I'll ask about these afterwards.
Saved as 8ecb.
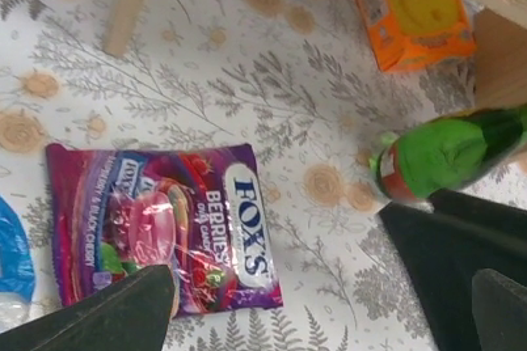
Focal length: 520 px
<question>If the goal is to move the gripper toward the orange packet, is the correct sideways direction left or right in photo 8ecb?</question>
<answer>Right.</answer>
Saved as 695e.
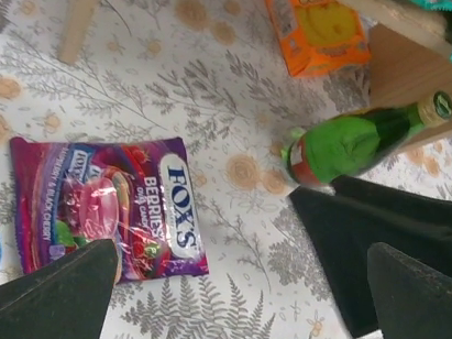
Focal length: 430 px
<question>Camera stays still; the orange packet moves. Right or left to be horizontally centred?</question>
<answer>Left.</answer>
